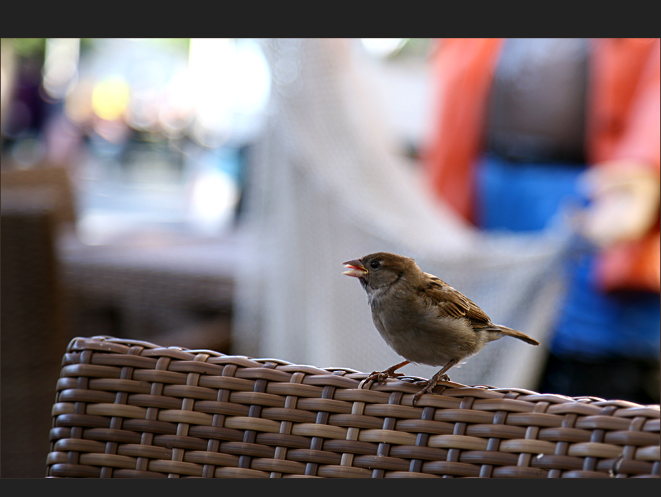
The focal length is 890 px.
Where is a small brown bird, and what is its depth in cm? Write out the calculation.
Pixel: (423, 315)
Opposite edges: (344, 262), (538, 344)
Size in the image = √((538 − 344)² + (344 − 262)²) = 211 px
Physical size ≈ 14.0 cm
Distance = focal length × physical size ÷ size in the image = 890 × 14.0 ÷ 211 = 59.1 cm
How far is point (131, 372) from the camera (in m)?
0.561
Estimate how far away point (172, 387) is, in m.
0.553
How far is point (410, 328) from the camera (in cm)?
59.2
